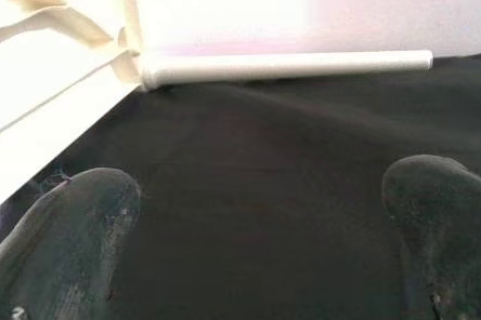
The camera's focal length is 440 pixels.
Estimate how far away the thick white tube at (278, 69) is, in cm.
55.0
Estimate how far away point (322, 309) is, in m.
0.27
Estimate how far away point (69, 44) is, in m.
0.41
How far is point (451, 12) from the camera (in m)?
0.51
